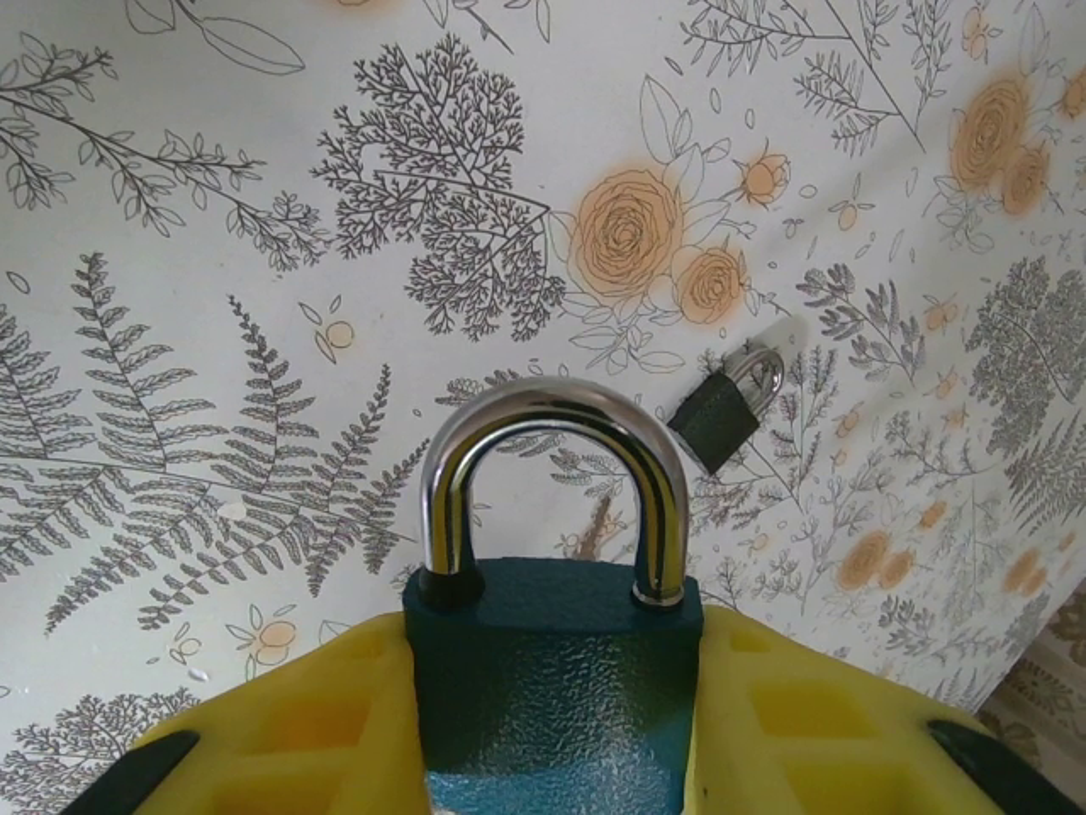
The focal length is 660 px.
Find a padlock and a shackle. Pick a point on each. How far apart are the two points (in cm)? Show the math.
Padlock: pixel (555, 669), depth ~ 7.9 cm
Shackle: pixel (540, 403), depth ~ 7.5 cm
Offset across the image ~ 3.2 cm
Depth offset = 7.9 - 7.5 = 0.4 cm
Straight-line distance = sqrt(offset across the image**2 + depth offset**2) = sqrt(3.2**2 + 0.4**2) = 3.2 cm
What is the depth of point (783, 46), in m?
0.202
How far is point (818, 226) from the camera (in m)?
0.241
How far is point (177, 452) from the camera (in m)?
0.169
